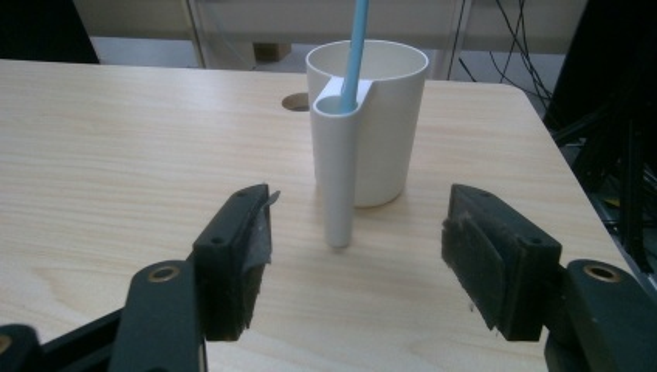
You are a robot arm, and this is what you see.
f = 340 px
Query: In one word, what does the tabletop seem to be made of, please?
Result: Wood
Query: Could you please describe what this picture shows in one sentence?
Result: A white cup with a tube on its side holding a thin blue stick stands on a light wood-look table between two black gripper fingers.
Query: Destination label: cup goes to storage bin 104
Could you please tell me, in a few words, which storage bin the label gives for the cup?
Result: Storage bin 104
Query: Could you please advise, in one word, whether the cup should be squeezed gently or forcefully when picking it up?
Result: Gently
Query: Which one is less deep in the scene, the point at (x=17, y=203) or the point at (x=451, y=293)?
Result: The point at (x=451, y=293), I think.
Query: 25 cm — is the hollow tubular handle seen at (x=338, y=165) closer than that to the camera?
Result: yes
